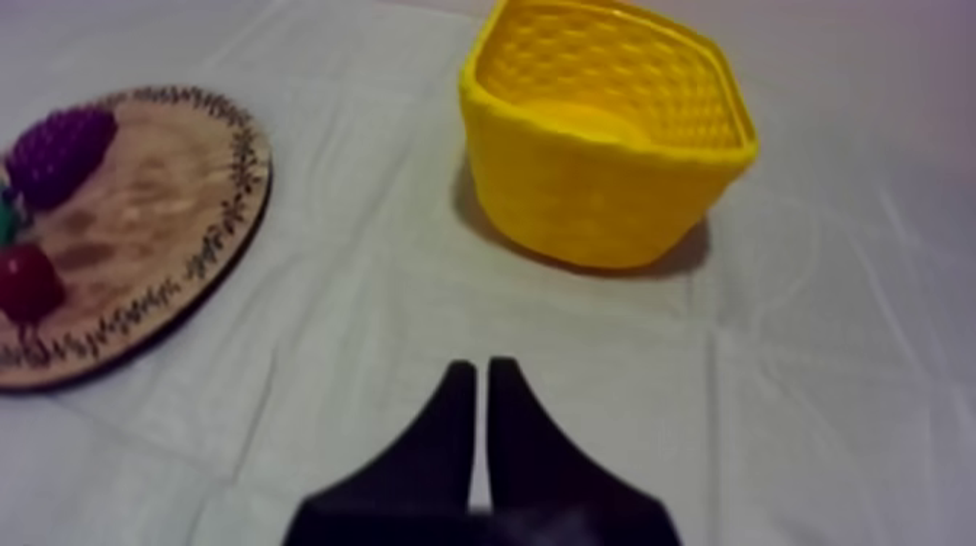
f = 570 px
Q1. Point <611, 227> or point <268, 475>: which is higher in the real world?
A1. point <611, 227>

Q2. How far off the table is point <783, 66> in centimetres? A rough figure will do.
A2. about 4 centimeters

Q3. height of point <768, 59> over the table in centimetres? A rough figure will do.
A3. about 4 centimeters

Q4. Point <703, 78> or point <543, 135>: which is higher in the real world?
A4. point <543, 135>

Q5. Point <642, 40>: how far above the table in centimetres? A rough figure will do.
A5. about 8 centimeters

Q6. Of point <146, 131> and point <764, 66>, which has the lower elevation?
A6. point <146, 131>

